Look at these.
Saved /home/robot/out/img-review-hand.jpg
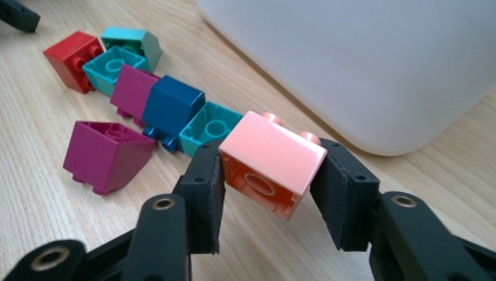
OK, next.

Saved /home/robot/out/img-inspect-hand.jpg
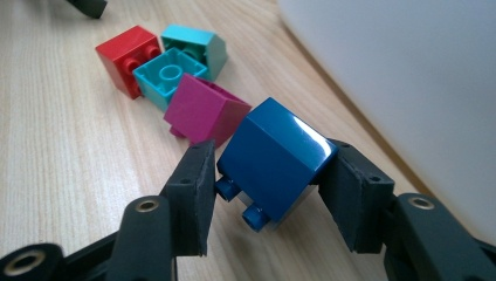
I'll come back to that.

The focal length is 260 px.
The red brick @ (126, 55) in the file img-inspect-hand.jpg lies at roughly 0.15 m from the camera.
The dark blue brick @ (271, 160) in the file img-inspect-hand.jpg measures 0.03 m across.
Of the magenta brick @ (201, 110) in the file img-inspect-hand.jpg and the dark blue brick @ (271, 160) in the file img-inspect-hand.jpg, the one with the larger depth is the magenta brick.
